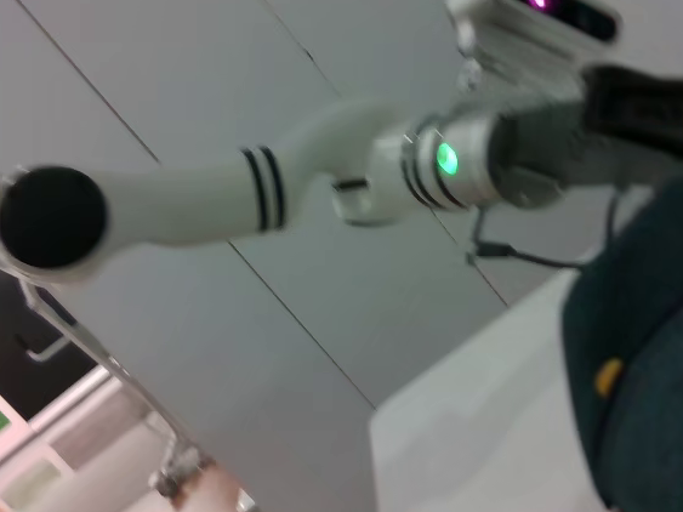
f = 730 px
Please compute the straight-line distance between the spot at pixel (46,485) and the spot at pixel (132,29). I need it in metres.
2.24 meters
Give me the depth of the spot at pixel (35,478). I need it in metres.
2.97 meters
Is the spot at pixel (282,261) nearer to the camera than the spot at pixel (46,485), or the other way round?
the spot at pixel (282,261)
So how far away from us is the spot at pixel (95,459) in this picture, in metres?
2.94 meters
